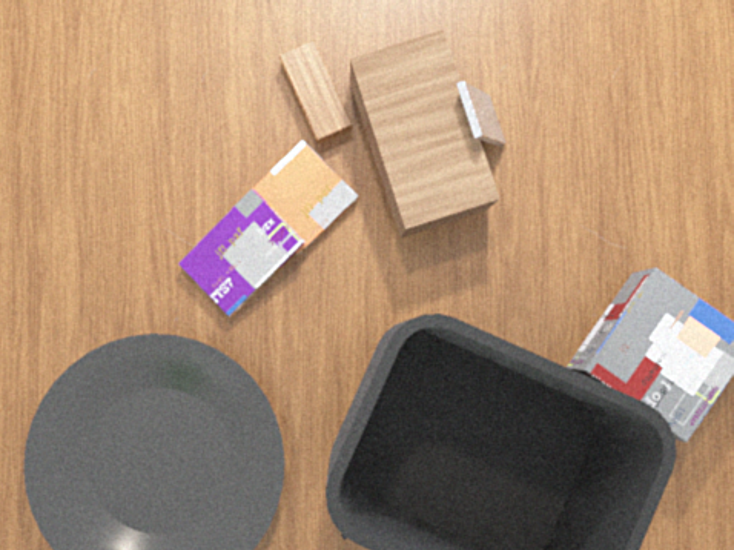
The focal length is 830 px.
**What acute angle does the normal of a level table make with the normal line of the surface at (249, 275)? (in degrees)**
9 degrees

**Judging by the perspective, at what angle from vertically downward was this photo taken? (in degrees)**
5 degrees

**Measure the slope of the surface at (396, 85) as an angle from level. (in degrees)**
0 degrees

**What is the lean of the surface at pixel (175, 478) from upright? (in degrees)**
90 degrees

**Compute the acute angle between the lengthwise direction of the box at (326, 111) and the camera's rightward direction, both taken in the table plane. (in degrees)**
66 degrees

